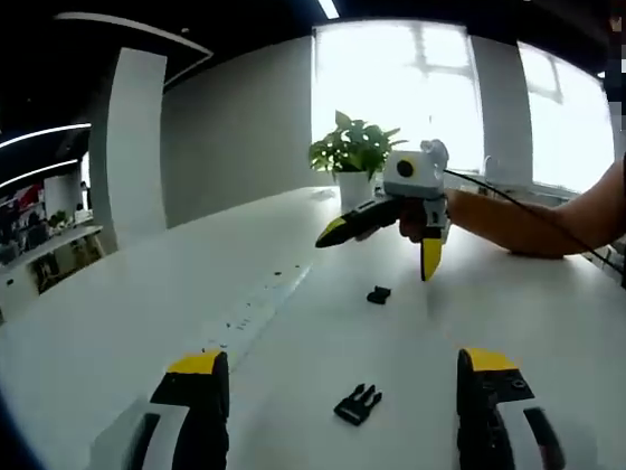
The distance between the camera and the surface at (167, 201) comes out to 3.02 m.
As the crow flies, the surface at (489, 161) to the surface at (167, 201) is 4.07 m.
The z-distance from the camera to the surface at (489, 161) is 1.76 m.
Between the surface at (368, 385) and the surface at (436, 149), the one lying at greater depth is the surface at (436, 149).
Given the surface at (375, 402) and the surface at (246, 110), the farther one from the lens is the surface at (246, 110).
The distance between the lens and the surface at (366, 84) is 2.05 m.
The distance separating the surface at (375, 402) and the surface at (246, 110) is roughly 2.84 m.
The estimated distance from the surface at (368, 385) to the surface at (366, 84) is 2.58 m.
